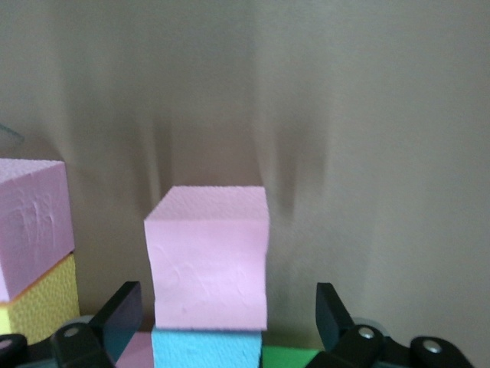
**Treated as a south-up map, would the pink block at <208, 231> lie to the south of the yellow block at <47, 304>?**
Yes

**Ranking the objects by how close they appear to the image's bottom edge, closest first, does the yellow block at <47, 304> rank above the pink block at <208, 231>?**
Yes

